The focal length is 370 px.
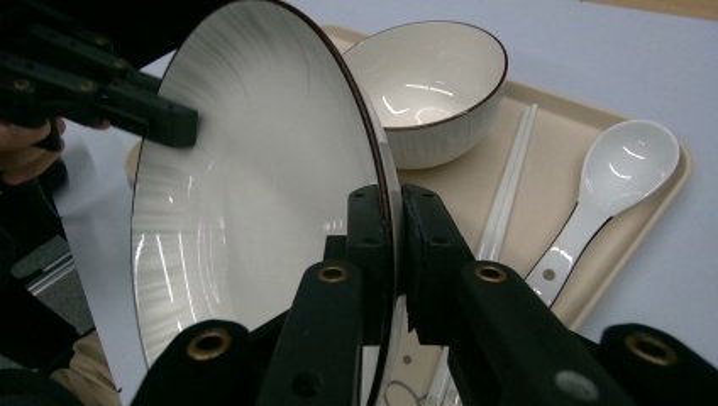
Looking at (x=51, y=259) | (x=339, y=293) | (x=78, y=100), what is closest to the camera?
(x=339, y=293)

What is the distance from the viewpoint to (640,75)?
27.1 cm

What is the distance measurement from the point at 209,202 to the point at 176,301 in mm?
56

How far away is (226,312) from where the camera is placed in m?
0.190

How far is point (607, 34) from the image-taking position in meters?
0.307

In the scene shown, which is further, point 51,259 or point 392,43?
point 51,259

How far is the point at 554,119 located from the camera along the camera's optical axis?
26.4cm

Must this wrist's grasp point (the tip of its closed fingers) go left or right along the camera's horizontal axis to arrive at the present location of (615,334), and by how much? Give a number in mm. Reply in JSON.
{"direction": "right", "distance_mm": 31}

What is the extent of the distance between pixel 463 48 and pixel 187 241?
8.66 inches

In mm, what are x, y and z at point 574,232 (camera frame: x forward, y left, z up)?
(197, -117, -16)

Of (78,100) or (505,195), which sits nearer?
(78,100)

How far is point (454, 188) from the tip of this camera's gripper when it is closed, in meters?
0.148

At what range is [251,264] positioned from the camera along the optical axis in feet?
0.612

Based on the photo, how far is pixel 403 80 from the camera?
0.944ft

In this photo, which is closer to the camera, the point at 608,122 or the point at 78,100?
the point at 78,100

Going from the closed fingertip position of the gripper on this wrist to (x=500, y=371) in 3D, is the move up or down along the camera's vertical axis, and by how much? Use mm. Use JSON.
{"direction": "down", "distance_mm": 17}

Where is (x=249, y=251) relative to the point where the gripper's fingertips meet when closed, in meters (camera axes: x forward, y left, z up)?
(0.076, 0.064, -0.018)

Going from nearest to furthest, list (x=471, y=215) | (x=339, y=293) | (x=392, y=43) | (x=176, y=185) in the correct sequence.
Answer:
(x=339, y=293)
(x=176, y=185)
(x=471, y=215)
(x=392, y=43)

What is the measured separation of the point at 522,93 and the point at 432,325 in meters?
0.254

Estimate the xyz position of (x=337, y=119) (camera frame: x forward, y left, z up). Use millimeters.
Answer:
(139, 8, 32)

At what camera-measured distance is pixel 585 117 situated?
253 mm

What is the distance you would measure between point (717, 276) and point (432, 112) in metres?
0.195

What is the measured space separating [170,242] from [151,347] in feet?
0.180

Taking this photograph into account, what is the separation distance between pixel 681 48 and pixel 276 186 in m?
0.322

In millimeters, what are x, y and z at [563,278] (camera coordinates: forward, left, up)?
(189, -106, -39)

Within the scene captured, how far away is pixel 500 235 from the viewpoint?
219 millimetres

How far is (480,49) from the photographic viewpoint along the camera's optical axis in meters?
0.247
